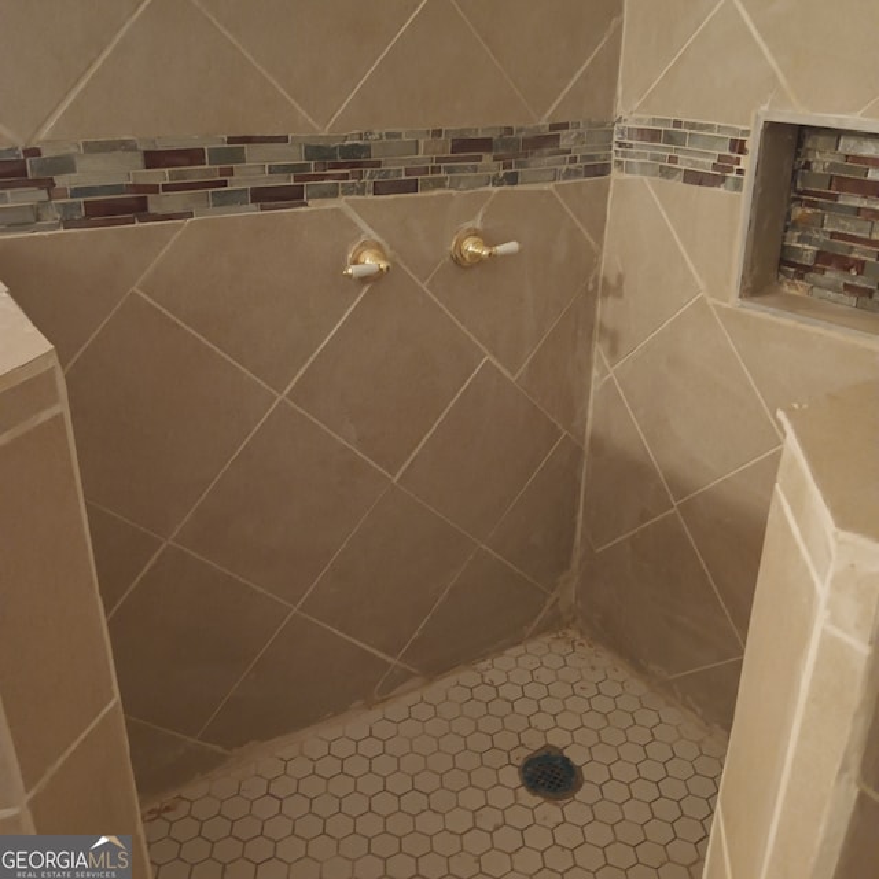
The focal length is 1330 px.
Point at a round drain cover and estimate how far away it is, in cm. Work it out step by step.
Location: (550, 773)
Edges: (522, 764), (581, 786)
Span in the image = √((581 − 522)² + (786 − 764)²) = 63 px
Physical span ≈ 10.5 cm
Distance from the camera = focal length × physical span / span in the image = 1330 × 10.5 / 63 = 221.7 cm
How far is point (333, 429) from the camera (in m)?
2.08
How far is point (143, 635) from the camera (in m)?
2.02
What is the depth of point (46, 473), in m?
1.34
